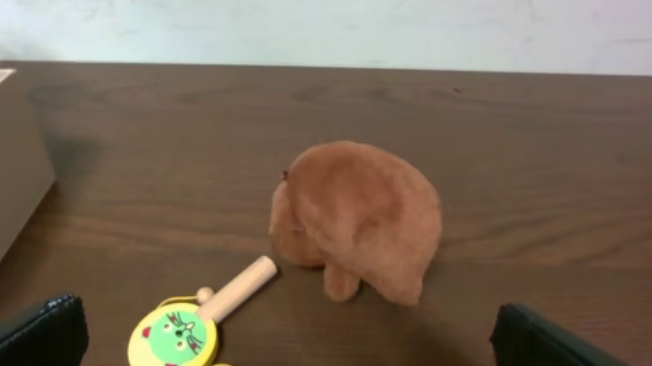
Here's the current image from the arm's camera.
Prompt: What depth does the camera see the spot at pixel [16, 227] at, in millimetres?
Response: That's 301 millimetres.

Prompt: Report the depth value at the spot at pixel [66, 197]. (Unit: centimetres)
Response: 34.3 centimetres from the camera.

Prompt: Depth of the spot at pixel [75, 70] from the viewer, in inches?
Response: Its depth is about 21.4 inches.

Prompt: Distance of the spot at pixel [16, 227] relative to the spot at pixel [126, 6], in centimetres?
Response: 34.7 centimetres or so.

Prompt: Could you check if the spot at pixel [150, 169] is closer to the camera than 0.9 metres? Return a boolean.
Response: true

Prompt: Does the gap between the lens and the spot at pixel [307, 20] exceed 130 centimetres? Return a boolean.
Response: false

